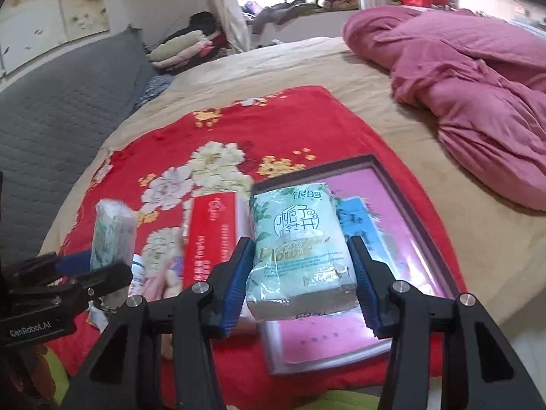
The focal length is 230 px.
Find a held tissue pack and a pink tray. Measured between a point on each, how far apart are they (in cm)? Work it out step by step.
Held tissue pack: pixel (300, 254), depth ~ 10.5 cm
Pink tray: pixel (399, 220), depth ~ 32.4 cm
Difference in the image plane ~ 14.8 cm
Depth difference = 32.4 - 10.5 = 21.9 cm
Total distance = sqrt(difference in the image plane**2 + depth difference**2) = sqrt(14.8**2 + 21.9**2) = 26.4 cm
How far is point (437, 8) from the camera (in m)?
1.824
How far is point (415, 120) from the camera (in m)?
0.531
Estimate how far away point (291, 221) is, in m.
0.120
